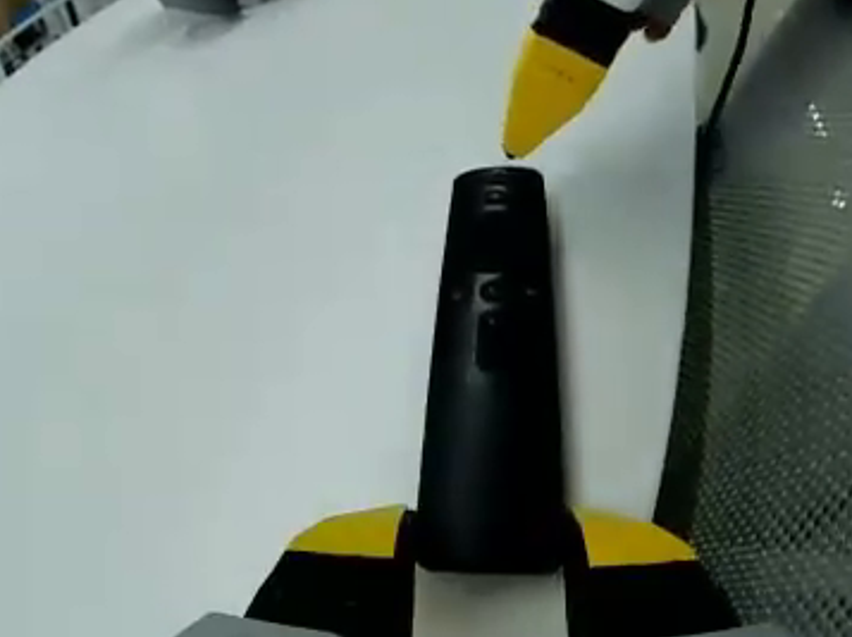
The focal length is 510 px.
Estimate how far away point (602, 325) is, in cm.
16.4
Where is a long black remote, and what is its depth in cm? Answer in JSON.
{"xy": [495, 461], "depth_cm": 11.3}
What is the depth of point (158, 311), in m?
0.177
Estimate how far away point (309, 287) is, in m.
0.182
